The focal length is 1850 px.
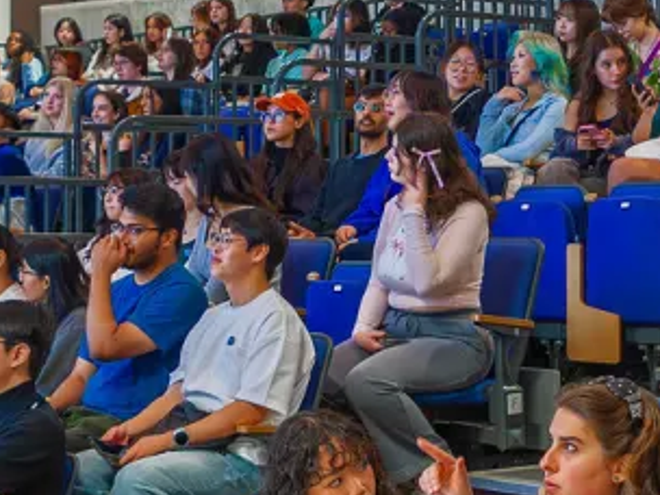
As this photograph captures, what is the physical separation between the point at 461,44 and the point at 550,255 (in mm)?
2543

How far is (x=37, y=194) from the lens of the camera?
361 inches

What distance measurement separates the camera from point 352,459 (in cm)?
379

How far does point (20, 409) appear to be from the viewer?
4812 millimetres

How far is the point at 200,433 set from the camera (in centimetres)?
484

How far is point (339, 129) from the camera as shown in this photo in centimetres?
860

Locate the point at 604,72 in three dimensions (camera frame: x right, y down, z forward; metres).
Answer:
(1.05, -0.67, 7.04)

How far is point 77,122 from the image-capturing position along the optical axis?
7.94 metres

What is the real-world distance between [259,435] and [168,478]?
283mm

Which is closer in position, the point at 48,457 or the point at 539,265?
the point at 48,457

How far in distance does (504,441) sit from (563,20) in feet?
10.1

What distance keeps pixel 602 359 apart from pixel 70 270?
1.73m

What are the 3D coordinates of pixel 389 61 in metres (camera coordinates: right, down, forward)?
(0.32, -1.00, 9.92)

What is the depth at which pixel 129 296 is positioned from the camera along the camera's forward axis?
5.53m

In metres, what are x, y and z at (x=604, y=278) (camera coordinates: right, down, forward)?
(0.87, 0.10, 5.82)

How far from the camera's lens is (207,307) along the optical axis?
5.63 meters

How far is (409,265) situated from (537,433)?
0.73 m

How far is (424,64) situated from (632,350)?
4.10 metres

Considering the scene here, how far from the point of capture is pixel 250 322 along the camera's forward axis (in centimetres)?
494
